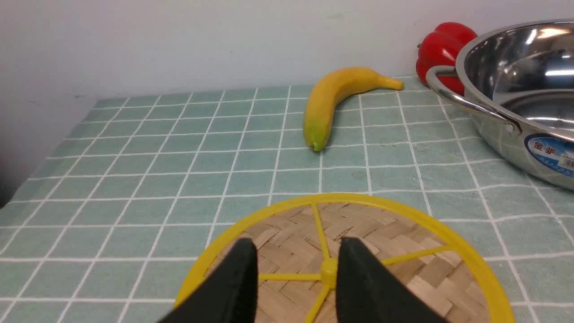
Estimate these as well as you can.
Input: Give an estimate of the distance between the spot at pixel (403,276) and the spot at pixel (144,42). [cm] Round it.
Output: approx 42 cm
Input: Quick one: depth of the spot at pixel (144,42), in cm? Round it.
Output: I'd say 51 cm.
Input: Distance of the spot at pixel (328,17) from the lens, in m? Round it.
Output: The depth is 0.49 m.
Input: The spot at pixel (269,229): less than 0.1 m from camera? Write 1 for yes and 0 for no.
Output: 0
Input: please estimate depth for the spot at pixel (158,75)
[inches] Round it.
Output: It's about 21 in away.
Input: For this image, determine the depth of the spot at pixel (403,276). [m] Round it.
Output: I'd say 0.27 m.
